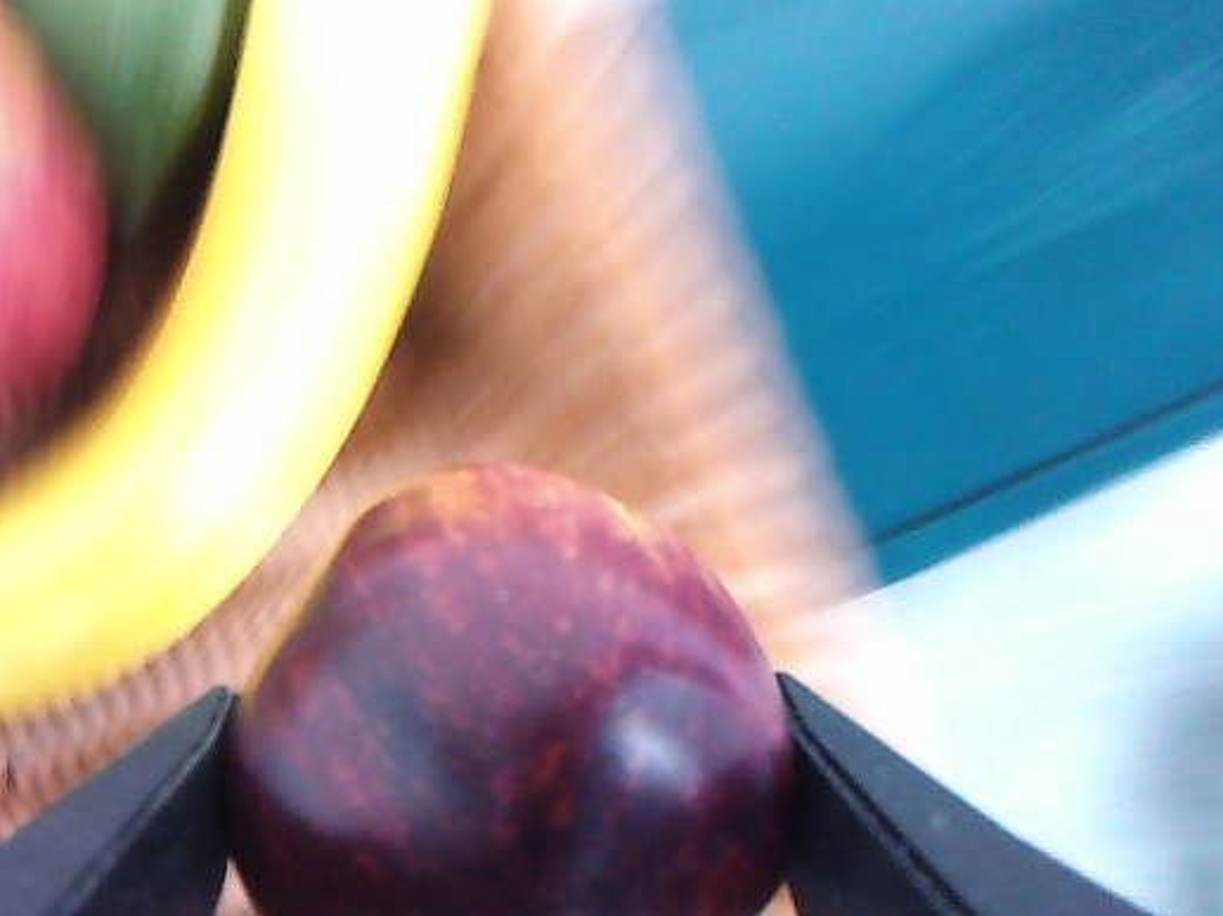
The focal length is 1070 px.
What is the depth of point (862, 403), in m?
0.265
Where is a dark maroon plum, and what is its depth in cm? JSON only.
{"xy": [514, 760], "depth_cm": 9.2}
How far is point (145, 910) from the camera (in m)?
0.095
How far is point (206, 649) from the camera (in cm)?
23.5
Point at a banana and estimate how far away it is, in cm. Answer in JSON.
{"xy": [76, 569], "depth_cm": 19.1}
